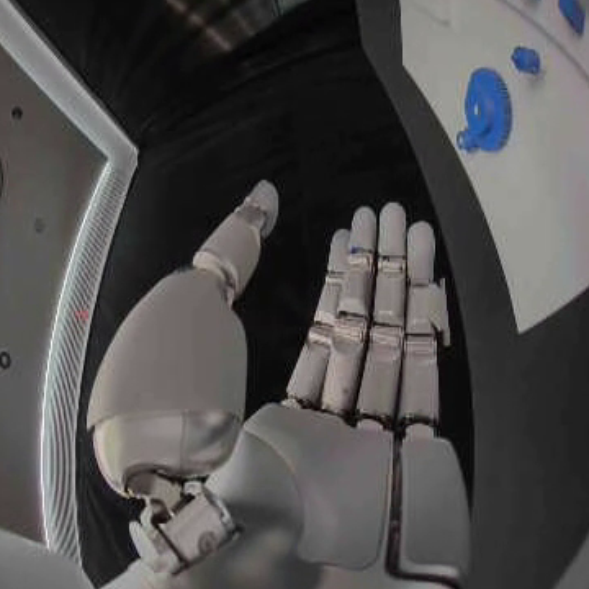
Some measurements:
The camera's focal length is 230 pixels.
### How long would a straight line from the surface at (x=249, y=56) to the surface at (x=143, y=82) be?
approx. 29.0 inches

### Is it more than 55 inches from the camera to the surface at (x=236, y=136)?
no

### From the camera, how far is the surface at (x=192, y=161)?
approx. 41.2 inches

### What's the depth of the surface at (x=174, y=95) in this frame?
approx. 42.8 inches

